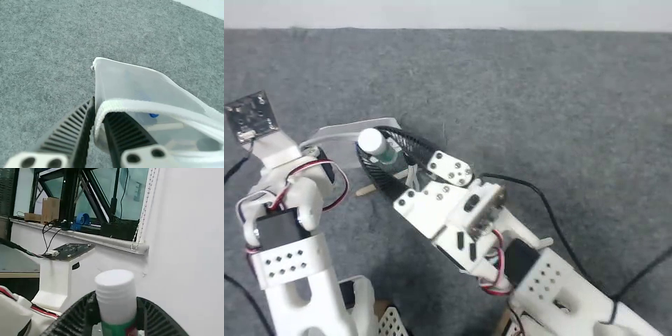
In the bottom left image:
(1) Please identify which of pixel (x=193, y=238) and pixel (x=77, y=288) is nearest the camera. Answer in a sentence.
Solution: The nearer one is pixel (x=193, y=238).
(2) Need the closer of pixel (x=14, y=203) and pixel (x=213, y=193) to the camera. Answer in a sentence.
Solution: It's pixel (x=213, y=193).
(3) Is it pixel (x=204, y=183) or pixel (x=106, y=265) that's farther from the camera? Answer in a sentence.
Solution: I'd go with pixel (x=106, y=265).
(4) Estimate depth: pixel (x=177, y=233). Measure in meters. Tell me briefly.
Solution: Somewhere near 0.584 m.
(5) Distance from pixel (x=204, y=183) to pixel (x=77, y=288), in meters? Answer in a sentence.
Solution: That's roughly 0.736 m.
